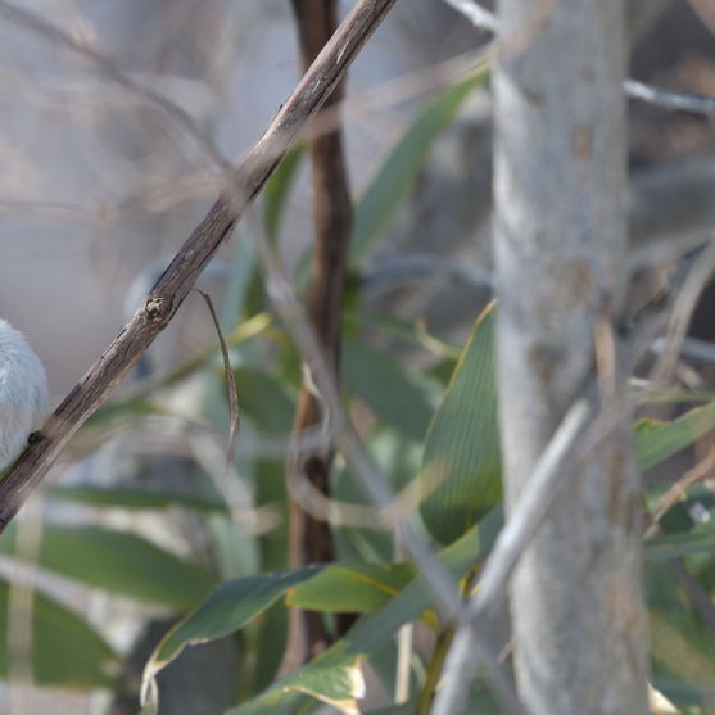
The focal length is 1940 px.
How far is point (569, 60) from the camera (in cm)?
46.1
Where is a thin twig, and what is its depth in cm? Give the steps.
Location: (229, 379)
Edges: (208, 294), (232, 464)
Apparent size = √((232 − 208)² + (464 − 294)²) = 172 px
Actual size ≈ 5.0 cm
Depth = focal length × actual size ÷ apparent size = 1940 × 5.0 ÷ 172 = 56.4 cm
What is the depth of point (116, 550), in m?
0.869
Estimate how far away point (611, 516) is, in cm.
47.2
